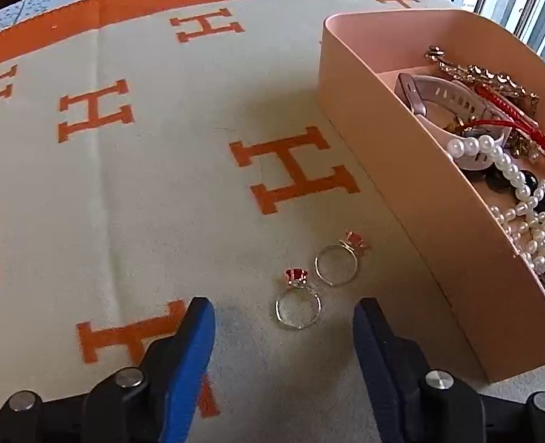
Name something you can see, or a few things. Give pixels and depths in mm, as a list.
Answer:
- watch [448,99]: 188 mm
- pink box [376,141]: 152 mm

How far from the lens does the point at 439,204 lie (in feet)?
0.410

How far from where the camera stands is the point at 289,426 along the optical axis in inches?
4.42

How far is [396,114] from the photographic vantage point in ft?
0.433

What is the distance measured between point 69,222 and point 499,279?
0.570 ft

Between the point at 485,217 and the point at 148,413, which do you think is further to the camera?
the point at 485,217

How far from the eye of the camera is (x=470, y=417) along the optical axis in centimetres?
6.1

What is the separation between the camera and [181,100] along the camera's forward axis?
195 millimetres

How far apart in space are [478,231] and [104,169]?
0.163 metres

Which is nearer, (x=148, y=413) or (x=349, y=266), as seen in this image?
(x=148, y=413)

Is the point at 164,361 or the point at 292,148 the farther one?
the point at 292,148

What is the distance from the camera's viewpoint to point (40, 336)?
124 millimetres

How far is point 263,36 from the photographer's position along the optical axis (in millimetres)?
232

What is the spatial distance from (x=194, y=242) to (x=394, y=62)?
0.161 metres

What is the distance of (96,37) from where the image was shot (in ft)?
0.783

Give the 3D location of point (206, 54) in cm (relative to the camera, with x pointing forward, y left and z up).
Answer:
(22.0, 4.3, 10.7)

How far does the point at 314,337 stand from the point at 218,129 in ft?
0.365

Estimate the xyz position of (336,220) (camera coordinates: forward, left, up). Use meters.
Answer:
(0.156, -0.027, 0.000)
